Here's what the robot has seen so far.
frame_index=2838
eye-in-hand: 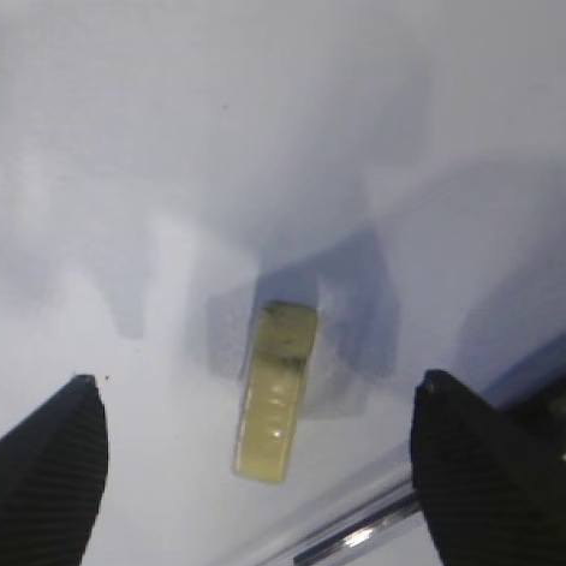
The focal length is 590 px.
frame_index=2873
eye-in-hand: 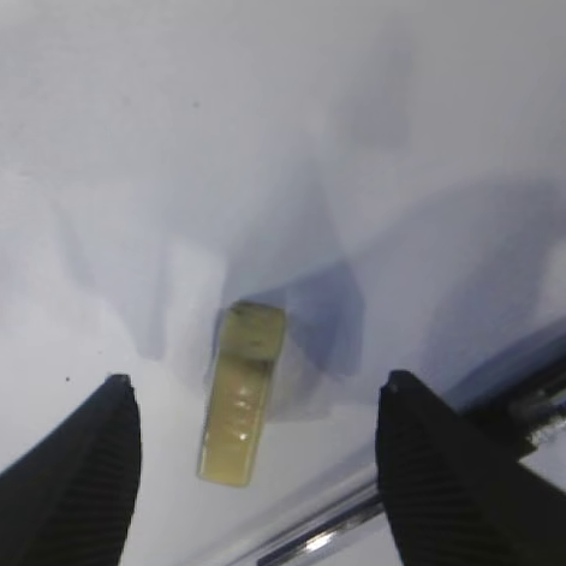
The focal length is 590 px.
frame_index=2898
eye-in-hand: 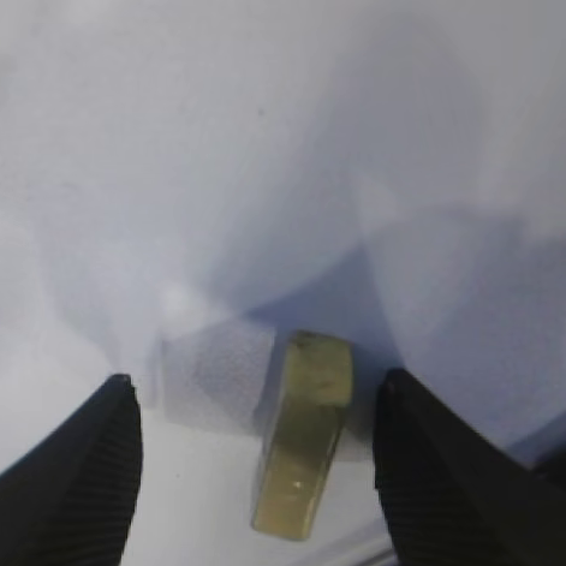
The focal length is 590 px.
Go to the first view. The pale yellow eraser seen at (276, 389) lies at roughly 11.6 cm from the camera.
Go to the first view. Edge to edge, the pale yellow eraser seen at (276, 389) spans 1.1 cm.
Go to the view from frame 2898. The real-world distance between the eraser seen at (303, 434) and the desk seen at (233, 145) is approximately 5.2 cm.
